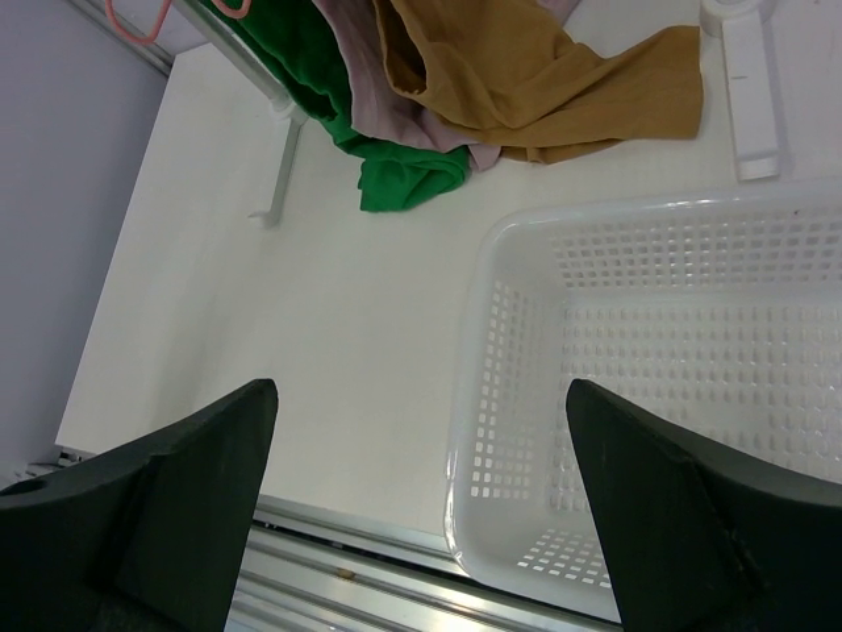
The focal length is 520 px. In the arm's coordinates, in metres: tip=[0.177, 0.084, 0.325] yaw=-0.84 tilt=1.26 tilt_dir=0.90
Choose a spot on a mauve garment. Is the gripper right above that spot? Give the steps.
Mauve garment: pixel (384, 115)
Going straight down, the gripper lands at: (607, 463)
Offset right in the picture ≈ -0.128 m
Offset up in the picture ≈ 0.286 m
Picture right, in the arm's axes = (cos(yaw), sin(yaw)) = (cos(-0.84), sin(-0.84)) = (0.667, -0.745)
Picture up, in the arm's axes = (-sin(yaw), cos(yaw)) = (0.745, 0.667)
Move = offset right × picture right + offset up × picture up = -0.128 × (0.667, -0.745) + 0.286 × (0.745, 0.667) = (0.128, 0.286) m
Goal = tip + move = (0.177, 0.084) + (0.128, 0.286) = (0.305, 0.370) m
Length of the move = √(0.128² + 0.286²) = 0.313 m
Lined up (within 0.02 m)? 0.313 ≥ 0.02, so no
